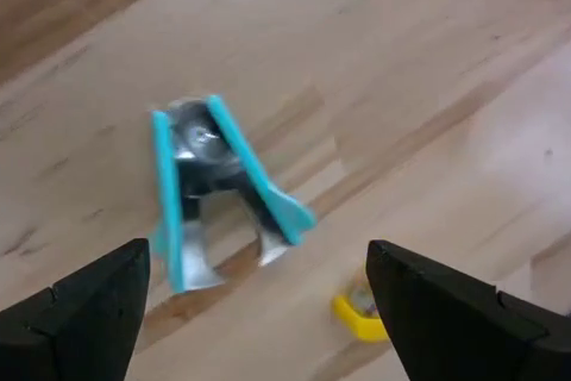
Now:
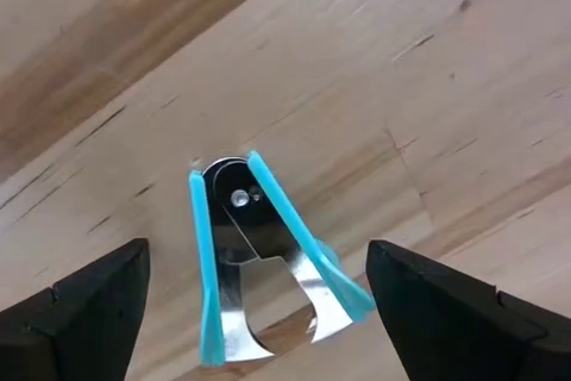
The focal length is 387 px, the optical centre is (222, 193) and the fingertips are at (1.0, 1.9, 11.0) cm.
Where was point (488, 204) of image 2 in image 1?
[385, 152]
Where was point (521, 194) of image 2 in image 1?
[410, 143]
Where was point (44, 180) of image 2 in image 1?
out of view
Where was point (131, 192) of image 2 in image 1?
[91, 133]
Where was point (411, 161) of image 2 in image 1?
[332, 112]
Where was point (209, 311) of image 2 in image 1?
[174, 244]
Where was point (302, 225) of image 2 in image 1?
[255, 162]
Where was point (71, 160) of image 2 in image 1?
[28, 97]
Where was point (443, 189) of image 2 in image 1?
[353, 139]
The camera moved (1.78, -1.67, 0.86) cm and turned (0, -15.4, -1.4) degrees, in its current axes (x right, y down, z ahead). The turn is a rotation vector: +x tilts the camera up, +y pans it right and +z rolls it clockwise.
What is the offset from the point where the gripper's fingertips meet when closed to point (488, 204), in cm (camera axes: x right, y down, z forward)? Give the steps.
Same point in image 1: (385, 152)
Lens distortion: small
With the camera's turn undone = (385, 152) rotated by (0, 15.4, 1.4) degrees = (528, 151)
Disparity in y = 151 - 204 = -53 px
Pixels from centre = 151 - 193 = -42 px
Depth = (focal length · move down - pixels from centre · move ahead) / disparity = (387 · (-1.67) - (-42) · 0.86) / (-53) = (-646.29 - (-36.12)) / (-53) = -610.17 / (-53) = 11.5 cm
Right of the camera = (x - centre x) · depth / focal length = (488 - 222) · 11.5 / 387 = 7.9 cm
Down from the camera = (y - centre y) · depth / focal length = (204 - 193) · 11.5 / 387 = 0.3 cm
Offset = (right, down, depth) - fingertips = (7.9, 0.3, 11.5) - (1.0, 1.9, 11.0) = (6.9, -1.6, 0.5) cm
Between the fingers? no
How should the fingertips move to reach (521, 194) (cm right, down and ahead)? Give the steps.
Same point in image 1: (410, 143)
Lens distortion: small
With the camera's turn undone = (410, 143) rotated by (0, 15.4, 1.4) degrees = (564, 140)
Disparity in y = 140 - 194 = -54 px
Pixels from centre = 140 - 193 = -53 px
Depth = (focal length · move down - pixels from centre · move ahead) / disparity = (387 · (-1.67) - (-53) · 0.86) / (-54) = (-646.29 - (-45.58)) / (-54) = -600.71 / (-54) = 11.1 cm
Right of the camera = (x - centre x) · depth / focal length = (521 - 222) · 11.1 / 387 = 8.6 cm
Down from the camera = (y - centre y) · depth / focal length = (194 - 193) · 11.1 / 387 = 0.0 cm
Offset = (right, down, depth) - fingertips = (8.6, 0.0, 11.1) - (1.0, 1.9, 11.0) = (7.6, -1.9, 0.1) cm
Between the fingers? no
